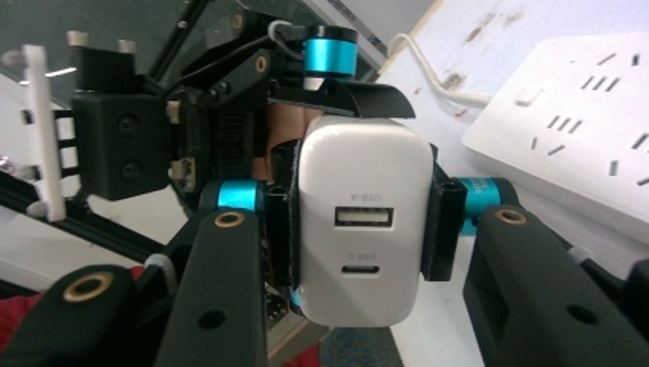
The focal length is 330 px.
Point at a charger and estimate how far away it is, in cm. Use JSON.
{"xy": [366, 156], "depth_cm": 8.5}
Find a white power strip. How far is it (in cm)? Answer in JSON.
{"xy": [557, 135], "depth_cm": 16.9}
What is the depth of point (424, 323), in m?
0.208
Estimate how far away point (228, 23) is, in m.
0.127
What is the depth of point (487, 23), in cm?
33.9
